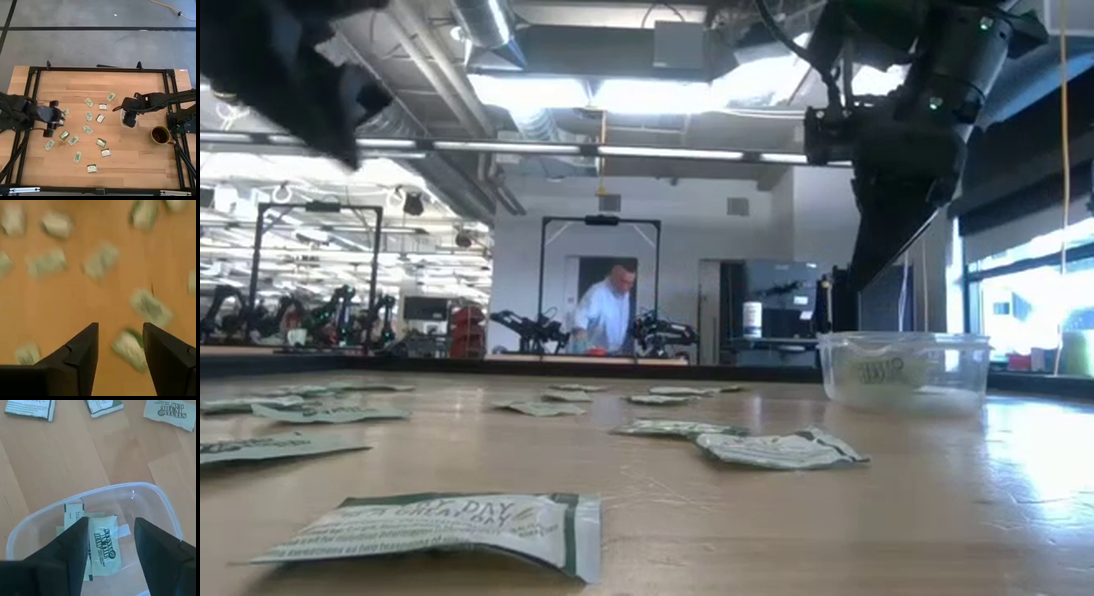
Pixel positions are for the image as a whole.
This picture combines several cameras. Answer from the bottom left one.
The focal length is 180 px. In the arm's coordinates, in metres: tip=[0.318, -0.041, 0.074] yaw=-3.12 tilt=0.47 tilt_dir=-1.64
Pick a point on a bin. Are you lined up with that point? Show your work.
Bin: at (147, 506)
Spot straight below the gripper: (103, 523)
Offset right in the picture ≈ 0.052 m
Offset up in the picture ≈ 0.020 m
Picture right, in the arm's axes = (cos(yaw), sin(yaw)) = (cos(-3.12), sin(-3.12)) = (-1.000, -0.022)
Picture up, in the arm's axes = (-sin(yaw), cos(yaw)) = (0.022, -1.000)
Move = offset right * picture right + offset up * picture up = 0.052 * (-1.000, -0.022) + 0.020 * (0.022, -1.000) = (-0.052, -0.021) m
New position = tip + move = (0.318, -0.041) + (-0.052, -0.021) = (0.266, -0.062) m
Length of the move = sqrt((-0.052)^2 + (-0.021)^2) = 0.056 m
Lined up (within 0.02 m)? 0.056 >= 0.02, so no
